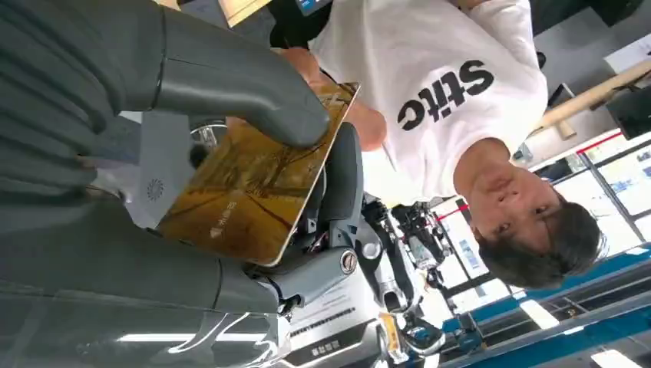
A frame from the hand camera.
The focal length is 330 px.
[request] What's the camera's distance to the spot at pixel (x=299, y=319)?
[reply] Approximately 709 centimeters.
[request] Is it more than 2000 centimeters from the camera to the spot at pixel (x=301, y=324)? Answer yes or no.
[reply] No.
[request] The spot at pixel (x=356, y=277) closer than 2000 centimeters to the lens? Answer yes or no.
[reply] Yes.
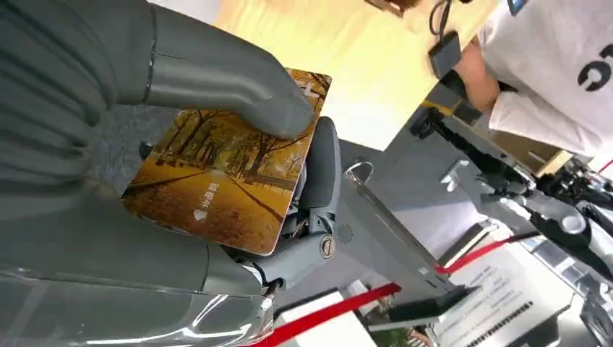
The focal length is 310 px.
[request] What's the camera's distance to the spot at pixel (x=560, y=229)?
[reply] Approximately 155 centimeters.
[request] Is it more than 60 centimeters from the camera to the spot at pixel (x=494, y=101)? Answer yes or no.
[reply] Yes.
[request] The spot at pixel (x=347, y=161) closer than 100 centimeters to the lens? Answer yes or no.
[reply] No.
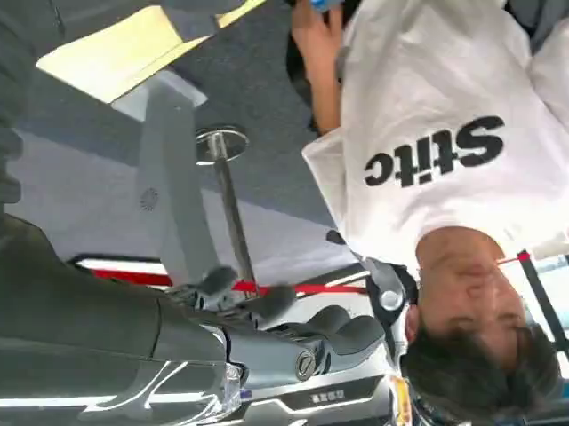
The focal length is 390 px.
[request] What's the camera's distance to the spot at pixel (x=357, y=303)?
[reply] Approximately 703 centimeters.
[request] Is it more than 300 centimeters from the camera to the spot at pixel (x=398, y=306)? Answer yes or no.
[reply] No.
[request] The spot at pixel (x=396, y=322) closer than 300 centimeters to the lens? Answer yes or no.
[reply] Yes.
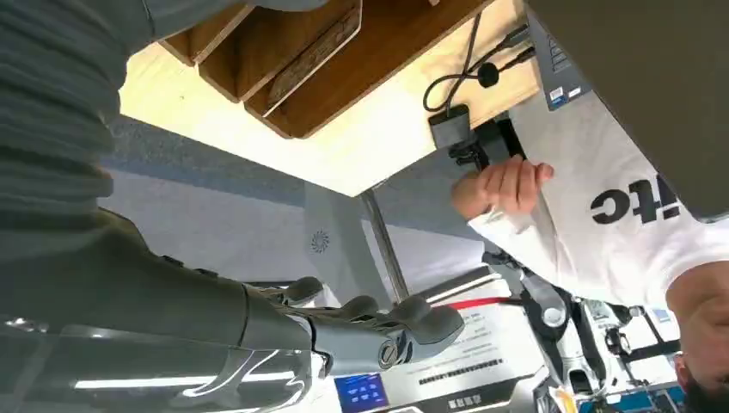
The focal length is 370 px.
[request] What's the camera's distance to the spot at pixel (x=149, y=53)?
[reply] Approximately 28 centimeters.
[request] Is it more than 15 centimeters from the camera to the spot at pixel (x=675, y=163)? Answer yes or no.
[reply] Yes.
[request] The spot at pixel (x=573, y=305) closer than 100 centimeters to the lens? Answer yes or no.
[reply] No.
